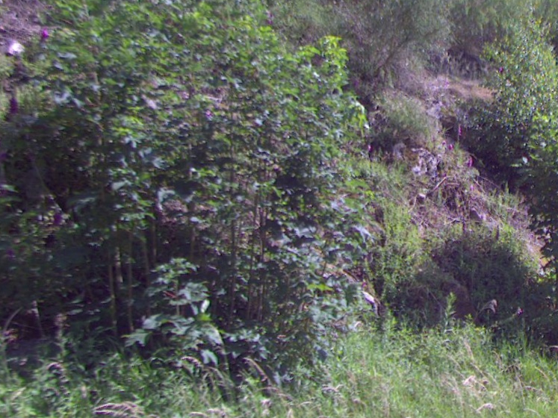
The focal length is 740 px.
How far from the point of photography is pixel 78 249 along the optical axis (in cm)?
572

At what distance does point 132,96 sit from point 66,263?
1.46 meters

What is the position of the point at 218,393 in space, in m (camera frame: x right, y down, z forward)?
(-0.44, 1.35, 5.71)

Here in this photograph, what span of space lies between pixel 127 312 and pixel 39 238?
115 cm

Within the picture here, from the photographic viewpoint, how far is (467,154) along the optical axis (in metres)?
11.2

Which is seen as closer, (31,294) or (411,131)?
(31,294)

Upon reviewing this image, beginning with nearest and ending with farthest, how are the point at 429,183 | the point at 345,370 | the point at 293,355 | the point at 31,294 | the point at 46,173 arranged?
the point at 31,294
the point at 345,370
the point at 293,355
the point at 46,173
the point at 429,183

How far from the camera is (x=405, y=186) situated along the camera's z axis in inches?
399

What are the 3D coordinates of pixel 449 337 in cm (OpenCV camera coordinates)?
(181, 131, 768)

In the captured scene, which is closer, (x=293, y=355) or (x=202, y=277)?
(x=202, y=277)

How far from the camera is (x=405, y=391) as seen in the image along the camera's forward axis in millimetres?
6391

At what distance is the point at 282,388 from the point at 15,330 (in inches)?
81.1

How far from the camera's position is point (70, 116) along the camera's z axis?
5746 millimetres

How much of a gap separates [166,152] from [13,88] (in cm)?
242

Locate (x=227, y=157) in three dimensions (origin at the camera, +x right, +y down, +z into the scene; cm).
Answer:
(-42, -42, 680)

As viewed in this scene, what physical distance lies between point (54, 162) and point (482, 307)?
15.6ft

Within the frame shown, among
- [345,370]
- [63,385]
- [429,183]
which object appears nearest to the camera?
[63,385]

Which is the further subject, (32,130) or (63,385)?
(32,130)

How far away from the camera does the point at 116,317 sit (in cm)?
587

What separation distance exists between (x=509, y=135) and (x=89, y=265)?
8.23m

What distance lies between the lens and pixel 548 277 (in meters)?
9.12

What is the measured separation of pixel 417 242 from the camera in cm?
891

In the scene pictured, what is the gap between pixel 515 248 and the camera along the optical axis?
31.8ft
